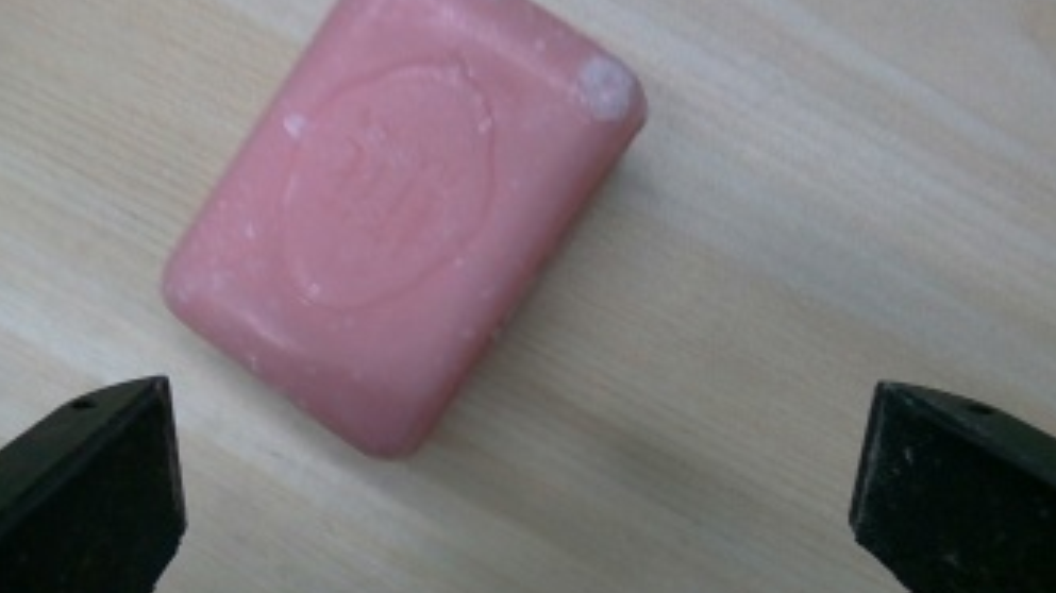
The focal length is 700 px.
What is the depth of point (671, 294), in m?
0.13
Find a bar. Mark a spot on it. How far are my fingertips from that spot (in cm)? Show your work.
Where the fingertips would meet: at (509, 397), depth ≈ 11.2 cm
Bar: at (406, 215), depth ≈ 10.8 cm
Forward = object depth − fingertip depth = 10.8 − 11.2 = -0.4 cm
Right of the fingertips ≈ -1.6 cm
Down from the fingertips ≈ -2.9 cm
Distance = √(forward² + right² + down²) = √((-0.4)² + (-1.6)² + (-2.9)²) = 3.3 cm
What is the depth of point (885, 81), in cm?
13.0
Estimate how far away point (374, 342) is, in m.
0.11
